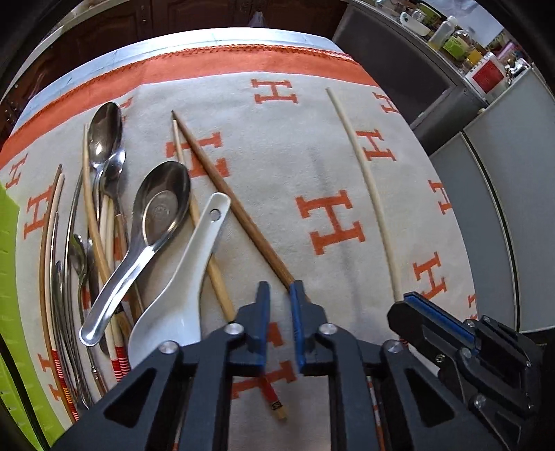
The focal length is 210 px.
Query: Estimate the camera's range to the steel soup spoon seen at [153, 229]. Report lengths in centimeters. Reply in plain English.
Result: Relative to the camera, the steel soup spoon seen at [153, 229] sits at a depth of 12.4 centimeters.
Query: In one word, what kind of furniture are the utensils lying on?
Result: Table
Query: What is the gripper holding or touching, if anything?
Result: Possibly a chopstick at its tip
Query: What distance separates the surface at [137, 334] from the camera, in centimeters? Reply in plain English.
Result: The distance from the camera to the surface at [137, 334] is 9.2 centimeters.
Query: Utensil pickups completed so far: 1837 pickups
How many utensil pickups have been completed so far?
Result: So far, 1837 pickups have been completed.
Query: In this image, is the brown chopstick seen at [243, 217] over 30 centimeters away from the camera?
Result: no
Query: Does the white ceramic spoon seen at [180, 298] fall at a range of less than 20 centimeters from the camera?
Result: yes
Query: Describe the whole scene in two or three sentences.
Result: A white cloth with an orange border and orange motifs covers a table where chopsticks and spoons are laid out, many of them bunched together on the left. Black gripper parts reach in from the bottom of the view. Grey cabinets and a cluttered counter can be seen in the upper right.
